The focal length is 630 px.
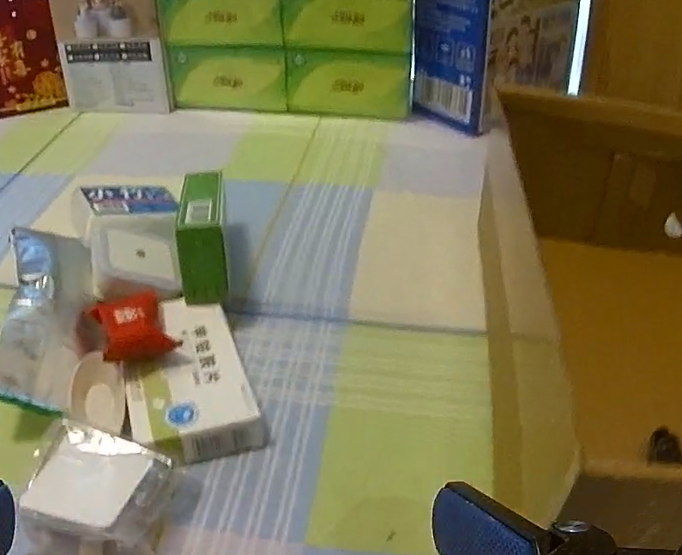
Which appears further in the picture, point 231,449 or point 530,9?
point 530,9

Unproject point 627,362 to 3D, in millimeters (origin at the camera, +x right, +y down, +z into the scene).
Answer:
(201, 54, 411)

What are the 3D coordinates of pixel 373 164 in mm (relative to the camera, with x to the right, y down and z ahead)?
(33, -107, 606)

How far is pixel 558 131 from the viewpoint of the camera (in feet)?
1.495

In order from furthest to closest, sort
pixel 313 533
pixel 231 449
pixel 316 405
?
pixel 316 405, pixel 231 449, pixel 313 533

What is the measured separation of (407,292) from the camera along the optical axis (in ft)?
1.512

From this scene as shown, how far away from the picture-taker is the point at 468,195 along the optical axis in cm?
56.7

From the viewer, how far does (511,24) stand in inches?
24.12

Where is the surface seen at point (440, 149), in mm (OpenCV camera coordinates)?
(102, -128, 632)

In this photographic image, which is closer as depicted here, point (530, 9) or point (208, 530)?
point (208, 530)

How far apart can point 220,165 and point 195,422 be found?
32.6 cm

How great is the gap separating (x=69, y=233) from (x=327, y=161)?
0.248 metres

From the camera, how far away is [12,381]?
32.6 cm

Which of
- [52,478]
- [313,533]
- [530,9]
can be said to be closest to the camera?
[52,478]

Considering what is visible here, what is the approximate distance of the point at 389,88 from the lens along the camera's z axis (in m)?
0.653

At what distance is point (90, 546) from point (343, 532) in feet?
0.425

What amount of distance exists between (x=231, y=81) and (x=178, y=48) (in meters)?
0.068

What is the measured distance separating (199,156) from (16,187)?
7.27 inches

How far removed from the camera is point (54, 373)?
34.4cm

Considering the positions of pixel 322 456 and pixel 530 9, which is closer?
pixel 322 456

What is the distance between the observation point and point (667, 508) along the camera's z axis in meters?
0.198

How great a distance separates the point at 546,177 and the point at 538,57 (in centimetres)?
26.9

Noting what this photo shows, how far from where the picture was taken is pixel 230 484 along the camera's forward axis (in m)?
0.330
